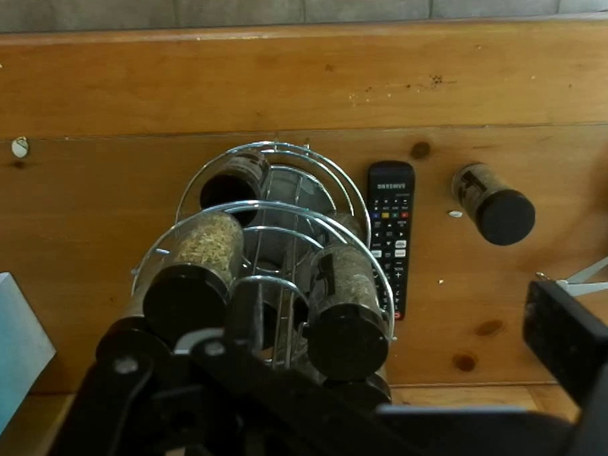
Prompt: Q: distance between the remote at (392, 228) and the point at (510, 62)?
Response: 175 mm

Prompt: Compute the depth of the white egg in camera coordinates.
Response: not in view

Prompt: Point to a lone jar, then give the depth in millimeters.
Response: (492, 204), 383 mm

